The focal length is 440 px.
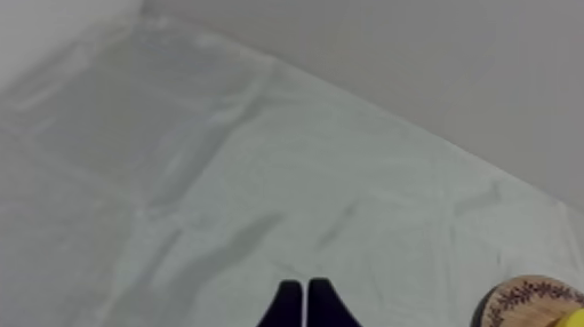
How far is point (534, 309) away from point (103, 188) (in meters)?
0.474

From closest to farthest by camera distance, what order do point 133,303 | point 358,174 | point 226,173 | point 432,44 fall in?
point 133,303 → point 226,173 → point 358,174 → point 432,44

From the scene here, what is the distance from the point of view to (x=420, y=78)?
2.116ft

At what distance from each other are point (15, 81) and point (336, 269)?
429 millimetres

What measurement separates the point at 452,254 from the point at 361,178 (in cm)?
13.8

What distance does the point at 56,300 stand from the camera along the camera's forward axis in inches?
11.07

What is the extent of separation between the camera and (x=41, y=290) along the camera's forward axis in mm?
282

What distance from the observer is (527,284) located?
1.488 ft

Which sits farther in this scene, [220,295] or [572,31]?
[572,31]

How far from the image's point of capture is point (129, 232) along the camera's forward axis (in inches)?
13.94

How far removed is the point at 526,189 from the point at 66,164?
663mm

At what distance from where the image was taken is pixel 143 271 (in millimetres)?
329

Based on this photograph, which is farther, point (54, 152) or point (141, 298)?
point (54, 152)

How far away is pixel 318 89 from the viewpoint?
0.649 m

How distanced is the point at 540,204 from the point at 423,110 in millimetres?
249

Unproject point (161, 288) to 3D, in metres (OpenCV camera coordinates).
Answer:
(-0.101, 0.096, 0.321)

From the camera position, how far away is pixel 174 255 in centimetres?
35.0

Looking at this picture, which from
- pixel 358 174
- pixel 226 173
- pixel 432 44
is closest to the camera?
pixel 226 173

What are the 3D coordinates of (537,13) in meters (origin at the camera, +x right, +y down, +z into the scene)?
(0.366, -0.230, 0.561)

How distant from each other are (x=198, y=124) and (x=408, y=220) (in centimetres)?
26.4

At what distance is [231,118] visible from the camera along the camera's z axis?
0.527 m

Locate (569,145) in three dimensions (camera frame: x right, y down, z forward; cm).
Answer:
(46.1, -3.5, 63.1)
